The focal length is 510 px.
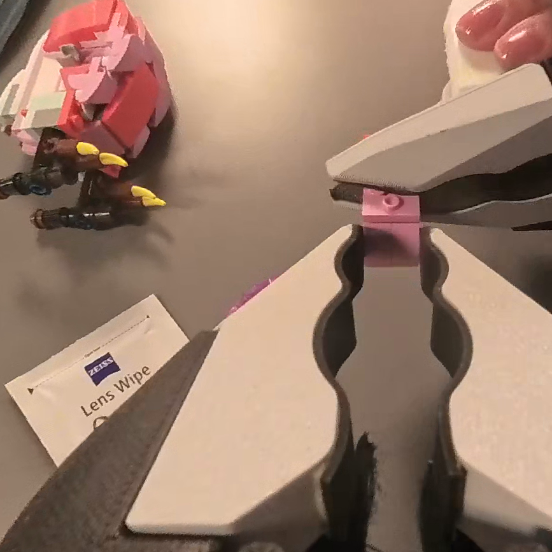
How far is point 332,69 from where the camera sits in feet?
0.835

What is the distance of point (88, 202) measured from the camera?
0.220m

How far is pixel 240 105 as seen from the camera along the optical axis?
0.817ft

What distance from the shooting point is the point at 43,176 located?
198 mm

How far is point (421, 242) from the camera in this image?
0.431ft

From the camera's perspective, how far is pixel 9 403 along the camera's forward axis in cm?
20.2

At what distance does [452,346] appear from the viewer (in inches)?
3.85

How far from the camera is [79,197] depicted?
22.4 cm

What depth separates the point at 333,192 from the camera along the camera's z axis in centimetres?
15.8
